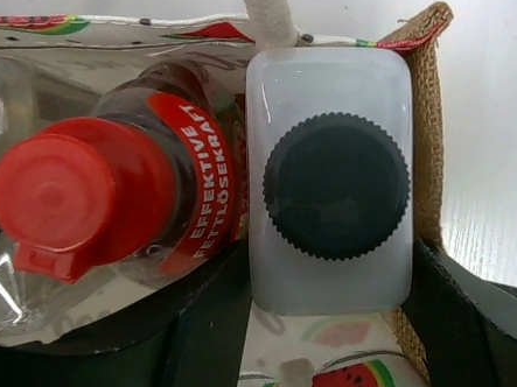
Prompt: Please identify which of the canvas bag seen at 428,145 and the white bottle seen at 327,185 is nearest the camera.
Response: The white bottle.

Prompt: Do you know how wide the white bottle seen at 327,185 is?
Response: ~4.2 cm.

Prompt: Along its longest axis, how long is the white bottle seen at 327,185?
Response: ~7.1 cm.

